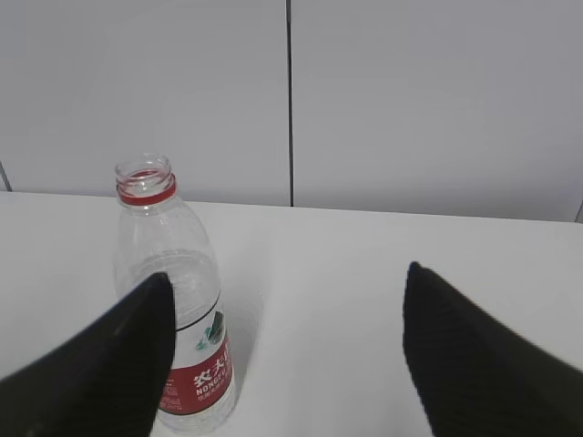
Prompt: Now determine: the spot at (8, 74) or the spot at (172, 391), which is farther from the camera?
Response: The spot at (8, 74).

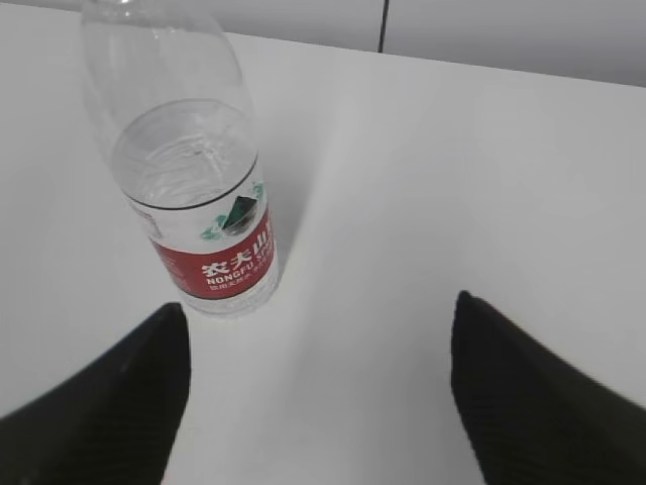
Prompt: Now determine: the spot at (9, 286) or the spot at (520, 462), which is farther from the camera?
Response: The spot at (9, 286).

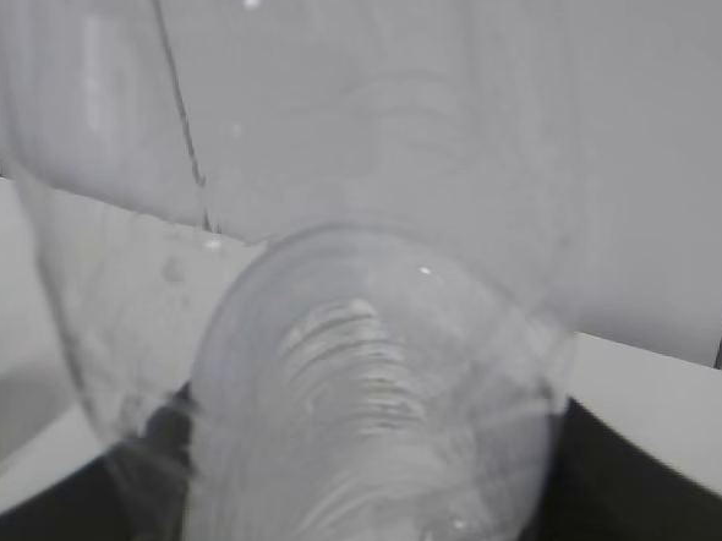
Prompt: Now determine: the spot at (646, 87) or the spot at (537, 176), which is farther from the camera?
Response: The spot at (537, 176).

